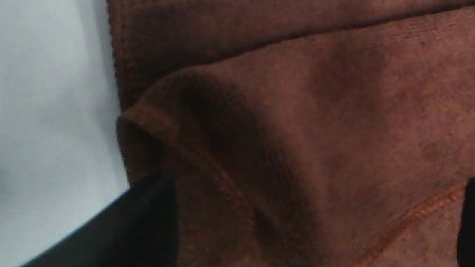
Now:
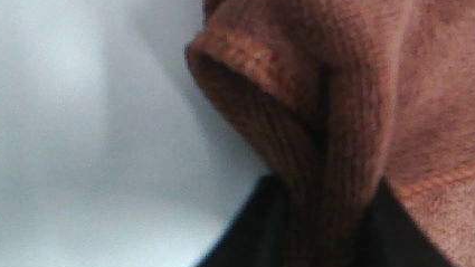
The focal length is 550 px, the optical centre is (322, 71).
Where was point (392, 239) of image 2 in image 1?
on the gripper
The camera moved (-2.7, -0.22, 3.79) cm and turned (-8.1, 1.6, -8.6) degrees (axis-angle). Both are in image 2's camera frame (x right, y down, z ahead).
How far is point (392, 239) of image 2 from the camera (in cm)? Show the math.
Match in image 1: it moves with the camera, so can't triangulate
Depth ≈ 9.0 cm
